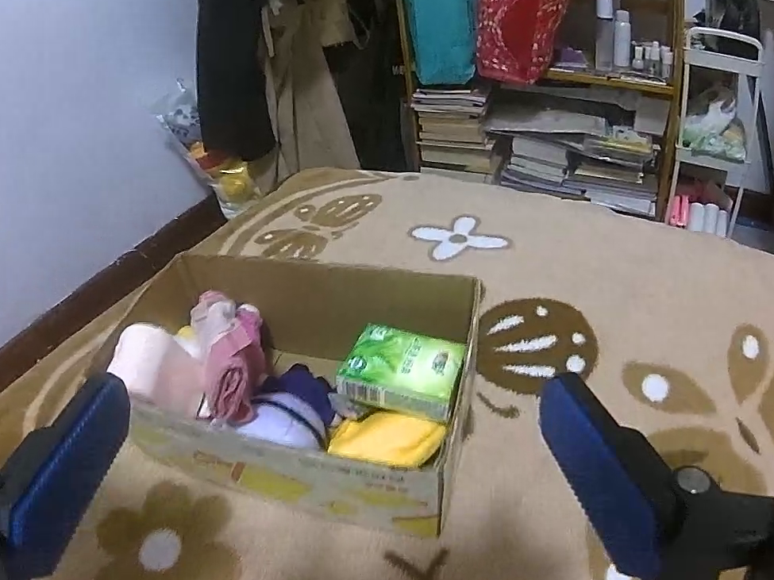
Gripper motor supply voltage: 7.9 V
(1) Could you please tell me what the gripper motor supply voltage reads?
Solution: The gripper motor supply voltage reads 7.9 V.
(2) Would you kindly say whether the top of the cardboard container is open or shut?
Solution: The top of the container is open.
(3) The item at pixel x=230, y=356 is how far from the camera?
Solution: Depth: 291 millimetres.
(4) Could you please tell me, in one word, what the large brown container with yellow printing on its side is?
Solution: Box
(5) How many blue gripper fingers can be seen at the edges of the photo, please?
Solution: Two fingers
